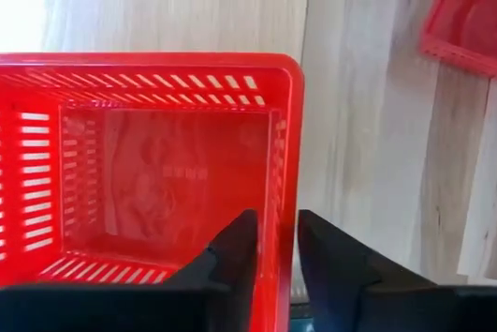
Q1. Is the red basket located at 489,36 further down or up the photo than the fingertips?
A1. Up

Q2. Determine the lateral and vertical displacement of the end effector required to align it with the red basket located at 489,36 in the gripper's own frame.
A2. Right 18.9 cm, up 7.7 cm

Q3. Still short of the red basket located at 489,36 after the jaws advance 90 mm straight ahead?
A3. Yes

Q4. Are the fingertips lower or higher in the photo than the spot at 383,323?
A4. Higher

